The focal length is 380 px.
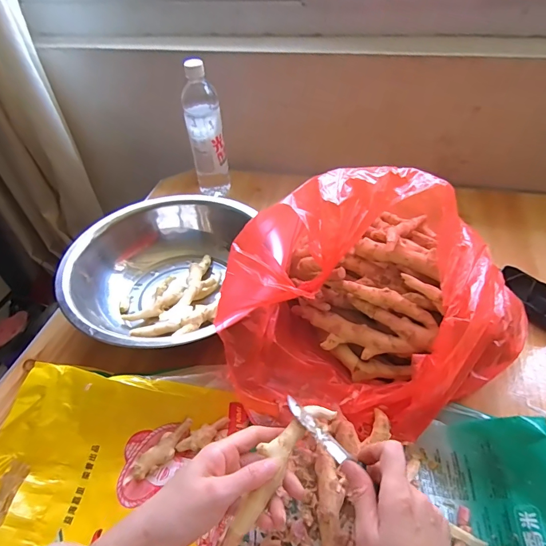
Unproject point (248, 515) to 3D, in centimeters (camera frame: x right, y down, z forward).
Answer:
(-2.1, 20.3, 28.7)

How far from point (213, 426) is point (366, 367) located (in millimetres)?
194

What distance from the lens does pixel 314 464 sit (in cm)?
37.1

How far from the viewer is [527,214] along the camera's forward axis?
2.310 ft

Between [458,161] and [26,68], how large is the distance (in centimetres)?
80.5

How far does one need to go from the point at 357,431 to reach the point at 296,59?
2.306 feet

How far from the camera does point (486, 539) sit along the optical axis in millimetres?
323

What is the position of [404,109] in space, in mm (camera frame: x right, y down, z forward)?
(240, -289, 744)

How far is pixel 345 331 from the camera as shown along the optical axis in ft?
1.488

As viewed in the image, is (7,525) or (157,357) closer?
(7,525)

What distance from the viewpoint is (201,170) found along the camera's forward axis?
2.475 ft

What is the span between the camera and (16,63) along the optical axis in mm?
718

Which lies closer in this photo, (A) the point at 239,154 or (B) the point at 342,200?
(B) the point at 342,200

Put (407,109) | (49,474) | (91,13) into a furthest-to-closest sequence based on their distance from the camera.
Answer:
(91,13) → (407,109) → (49,474)

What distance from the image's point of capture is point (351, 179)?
0.405m

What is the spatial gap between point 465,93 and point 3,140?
2.940 feet

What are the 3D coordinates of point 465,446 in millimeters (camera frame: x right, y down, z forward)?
(198, 180, 370)

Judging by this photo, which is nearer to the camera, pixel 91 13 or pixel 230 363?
pixel 230 363

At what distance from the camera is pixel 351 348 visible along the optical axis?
452 mm

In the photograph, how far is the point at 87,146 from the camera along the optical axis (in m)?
0.886

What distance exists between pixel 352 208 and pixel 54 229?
2.794 ft

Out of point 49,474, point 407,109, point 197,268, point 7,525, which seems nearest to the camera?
point 7,525

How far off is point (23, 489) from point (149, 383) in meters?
0.156
